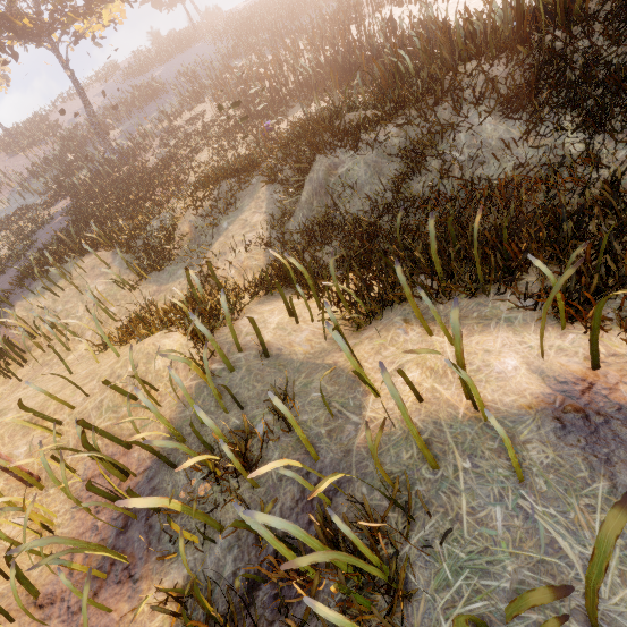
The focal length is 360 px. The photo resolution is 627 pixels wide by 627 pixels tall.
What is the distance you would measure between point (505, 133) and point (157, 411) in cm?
674

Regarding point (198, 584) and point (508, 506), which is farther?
point (198, 584)

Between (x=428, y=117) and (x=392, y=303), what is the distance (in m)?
4.58

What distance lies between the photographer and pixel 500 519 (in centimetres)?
239

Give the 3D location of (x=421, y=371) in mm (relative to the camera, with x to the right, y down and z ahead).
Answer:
(1076, 580, 3737)

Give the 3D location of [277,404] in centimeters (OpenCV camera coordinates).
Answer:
(-33, 80, 323)

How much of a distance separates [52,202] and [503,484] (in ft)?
82.8

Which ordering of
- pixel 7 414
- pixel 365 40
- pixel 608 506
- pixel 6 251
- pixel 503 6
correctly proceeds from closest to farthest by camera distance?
pixel 608 506 < pixel 7 414 < pixel 503 6 < pixel 365 40 < pixel 6 251

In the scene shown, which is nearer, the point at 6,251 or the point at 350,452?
the point at 350,452

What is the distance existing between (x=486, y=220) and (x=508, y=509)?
4477 mm

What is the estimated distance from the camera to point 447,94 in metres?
6.95

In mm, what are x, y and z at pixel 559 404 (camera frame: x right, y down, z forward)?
(1820, 671, 2809)

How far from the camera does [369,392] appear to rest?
12.9 feet

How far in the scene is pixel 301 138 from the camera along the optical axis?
882 centimetres

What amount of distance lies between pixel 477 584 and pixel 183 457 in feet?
10.4

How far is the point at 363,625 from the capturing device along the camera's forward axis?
2364 millimetres

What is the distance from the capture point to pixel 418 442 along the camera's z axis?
106 inches

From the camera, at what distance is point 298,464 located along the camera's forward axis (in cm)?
279

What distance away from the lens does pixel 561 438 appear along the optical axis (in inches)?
104

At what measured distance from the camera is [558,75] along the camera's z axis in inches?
247

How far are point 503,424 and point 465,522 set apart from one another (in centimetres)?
79

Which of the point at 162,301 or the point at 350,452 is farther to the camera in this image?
the point at 162,301

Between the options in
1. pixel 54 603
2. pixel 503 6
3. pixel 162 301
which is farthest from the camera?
pixel 162 301
